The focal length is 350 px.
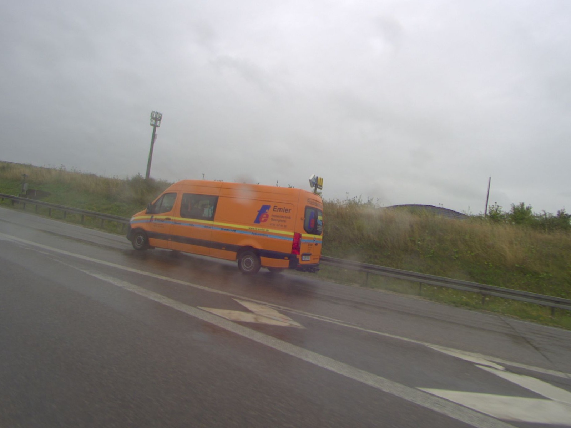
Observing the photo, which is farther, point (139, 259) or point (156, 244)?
point (156, 244)

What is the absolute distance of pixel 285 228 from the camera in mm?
9851

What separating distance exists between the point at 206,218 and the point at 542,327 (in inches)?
380

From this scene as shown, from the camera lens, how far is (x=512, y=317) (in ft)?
32.0

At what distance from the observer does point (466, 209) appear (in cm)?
2743

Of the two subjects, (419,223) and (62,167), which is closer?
(419,223)

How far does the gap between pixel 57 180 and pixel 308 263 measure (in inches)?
1368

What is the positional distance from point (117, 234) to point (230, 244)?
9.86m

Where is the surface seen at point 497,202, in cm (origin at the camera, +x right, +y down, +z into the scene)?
(1592, -82, 2547)

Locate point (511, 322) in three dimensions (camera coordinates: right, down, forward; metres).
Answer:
(5.63, 2.60, 8.35)

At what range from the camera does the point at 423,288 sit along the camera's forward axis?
13.9 metres

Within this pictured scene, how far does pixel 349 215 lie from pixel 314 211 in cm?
1034

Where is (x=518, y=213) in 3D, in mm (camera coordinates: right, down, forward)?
(16928, -36, 24499)

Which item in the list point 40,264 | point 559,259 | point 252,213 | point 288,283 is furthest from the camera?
point 559,259

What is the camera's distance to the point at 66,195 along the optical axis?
103 feet

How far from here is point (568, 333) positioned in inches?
316

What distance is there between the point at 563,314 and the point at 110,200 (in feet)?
93.6

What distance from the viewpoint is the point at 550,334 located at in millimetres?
7551

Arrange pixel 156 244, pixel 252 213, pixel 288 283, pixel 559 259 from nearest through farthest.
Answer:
1. pixel 288 283
2. pixel 252 213
3. pixel 156 244
4. pixel 559 259

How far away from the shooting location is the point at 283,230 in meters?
9.89

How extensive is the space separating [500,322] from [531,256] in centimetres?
911

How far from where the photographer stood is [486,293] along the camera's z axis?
35.9 feet

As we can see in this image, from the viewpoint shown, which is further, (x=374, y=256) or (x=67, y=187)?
(x=67, y=187)
